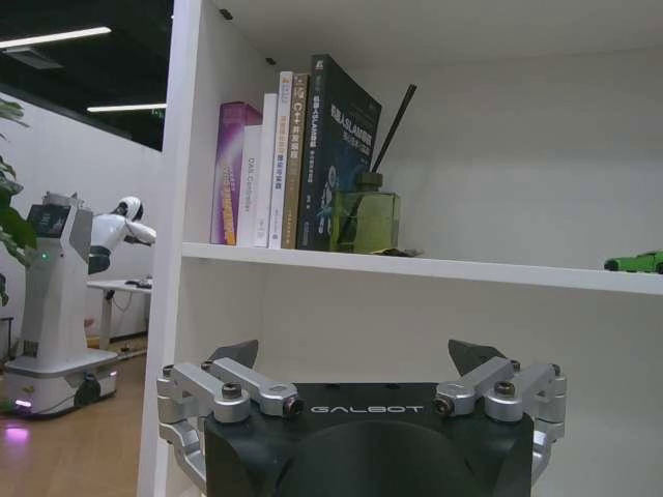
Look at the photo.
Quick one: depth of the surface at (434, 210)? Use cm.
Estimated at 65.1 cm.

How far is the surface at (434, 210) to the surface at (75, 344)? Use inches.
Looks like 102.5 in.

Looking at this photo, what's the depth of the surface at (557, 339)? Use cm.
It's 59.3 cm away.

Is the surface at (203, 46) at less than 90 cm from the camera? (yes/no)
Yes.

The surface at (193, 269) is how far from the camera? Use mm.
Somewhere near 541 mm.

